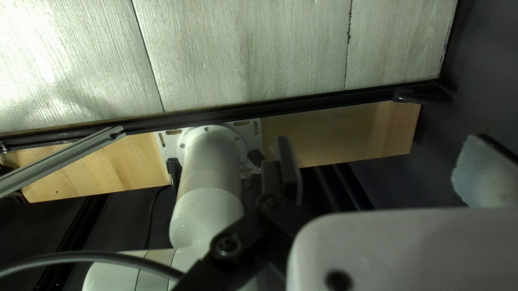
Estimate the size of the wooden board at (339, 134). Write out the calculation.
Physical size ≈ 28.7 cm
Edges: (263, 145), (415, 125)
Size in pixels = √((415 - 263)² + (145 - 125)²) = 153 px
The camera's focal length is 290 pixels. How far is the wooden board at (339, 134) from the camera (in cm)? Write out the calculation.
Depth = focal length · physical size / size in pixels = 290 · 28.7 / 153 = 54.4 cm
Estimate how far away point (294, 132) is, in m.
0.528
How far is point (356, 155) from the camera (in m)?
0.570
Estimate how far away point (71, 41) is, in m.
0.415
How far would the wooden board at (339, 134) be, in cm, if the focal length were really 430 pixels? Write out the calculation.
Depth = focal length · physical size / size in pixels = 430 · 28.7 / 153 = 80.7 cm
